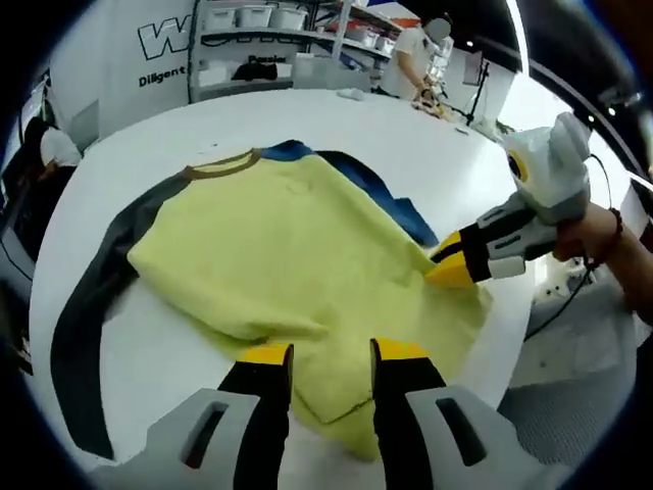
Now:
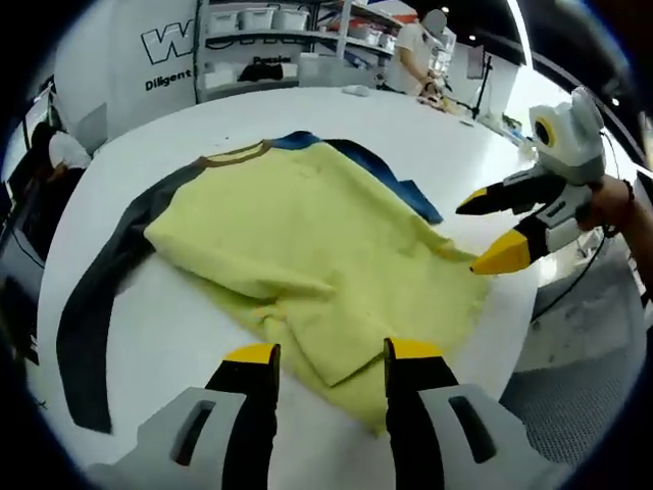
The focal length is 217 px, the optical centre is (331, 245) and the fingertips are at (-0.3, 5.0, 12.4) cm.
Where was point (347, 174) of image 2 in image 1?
[340, 192]
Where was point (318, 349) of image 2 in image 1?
[312, 389]
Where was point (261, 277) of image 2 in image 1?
[249, 317]
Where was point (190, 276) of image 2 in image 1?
[176, 310]
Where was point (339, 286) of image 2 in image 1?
[331, 324]
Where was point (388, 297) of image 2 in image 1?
[382, 332]
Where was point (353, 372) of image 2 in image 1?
[348, 410]
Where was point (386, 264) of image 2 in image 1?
[379, 296]
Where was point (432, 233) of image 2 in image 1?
[428, 261]
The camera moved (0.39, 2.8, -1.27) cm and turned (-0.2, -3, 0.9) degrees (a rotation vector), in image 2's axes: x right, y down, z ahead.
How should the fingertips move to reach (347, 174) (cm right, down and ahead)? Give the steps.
Match in image 1: (340, 192)
Lens distortion: too large to triangulate
Depth ≈ 28.3 cm
Right of the camera ≈ 2.1 cm
Down from the camera ≈ -9.7 cm
Offset = (right, down, depth) − fingertips = (2.1, -9.7, 28.3) − (-0.3, 5.0, 12.4) = (2.4, -14.7, 15.9) cm
Between the fingers? no
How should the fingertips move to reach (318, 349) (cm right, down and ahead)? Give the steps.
Match in image 1: (312, 389)
Lens distortion: too large to triangulate
Depth ≈ 14.8 cm
Right of the camera ≈ -1.0 cm
Down from the camera ≈ 7.8 cm
Offset = (right, down, depth) − fingertips = (-1.0, 7.8, 14.8) − (-0.3, 5.0, 12.4) = (-0.7, 2.8, 2.4) cm
Between the fingers? no
